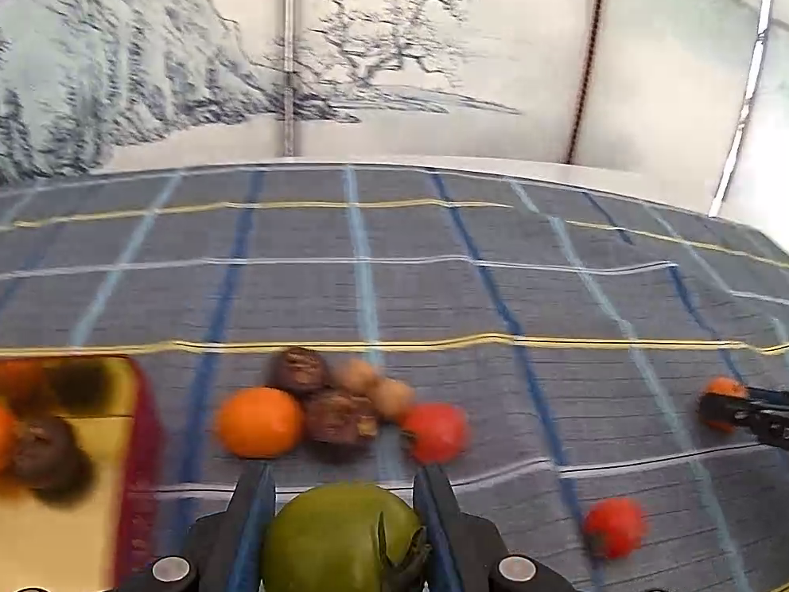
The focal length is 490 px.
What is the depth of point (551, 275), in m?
0.405
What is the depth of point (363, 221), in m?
0.460
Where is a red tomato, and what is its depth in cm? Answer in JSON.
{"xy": [434, 430], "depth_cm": 23.8}
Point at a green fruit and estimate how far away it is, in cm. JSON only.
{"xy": [346, 552], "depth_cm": 8.6}
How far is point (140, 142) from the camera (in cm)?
64.4
